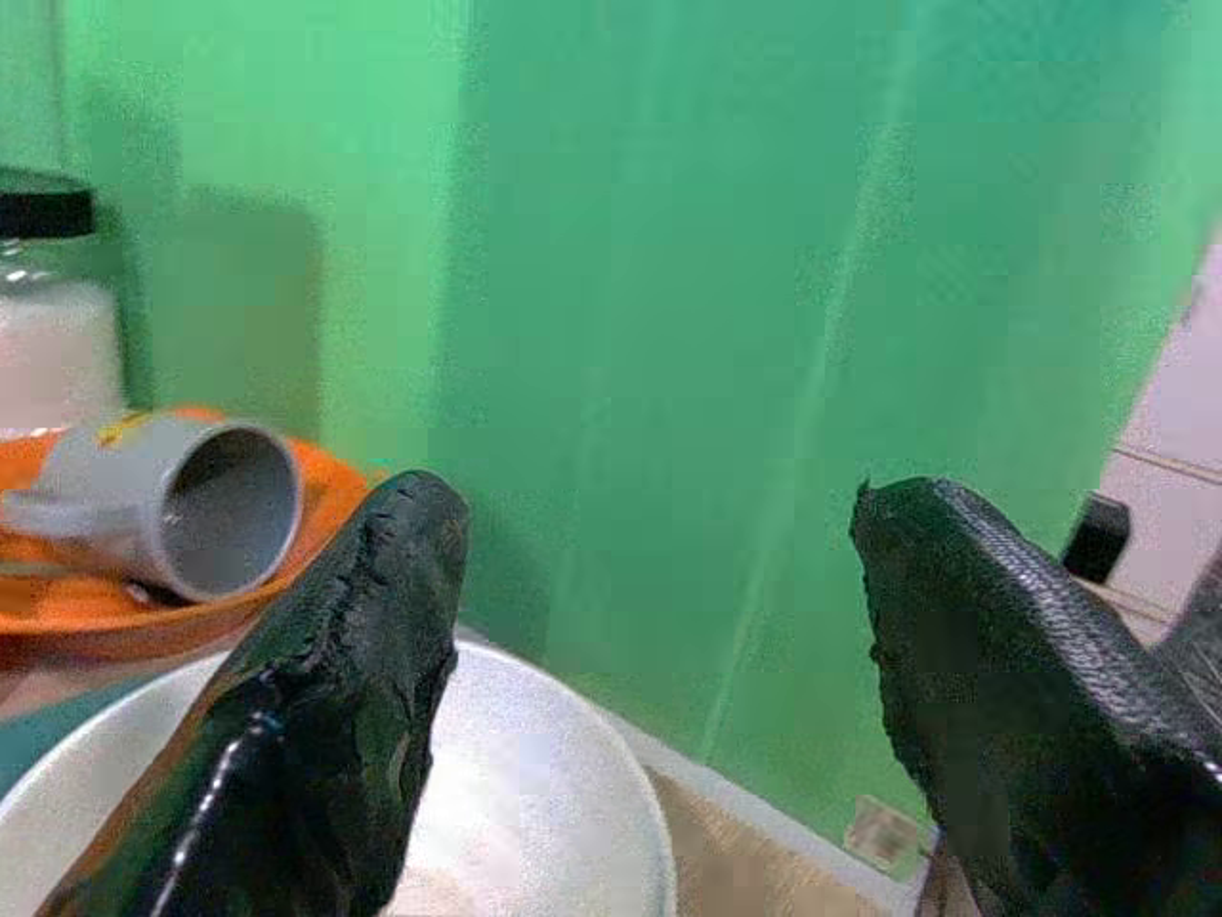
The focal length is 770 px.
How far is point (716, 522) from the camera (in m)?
0.276
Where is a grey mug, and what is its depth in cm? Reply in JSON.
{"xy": [182, 501], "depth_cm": 31.9}
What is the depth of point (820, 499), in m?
0.253
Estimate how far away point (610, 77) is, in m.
0.266
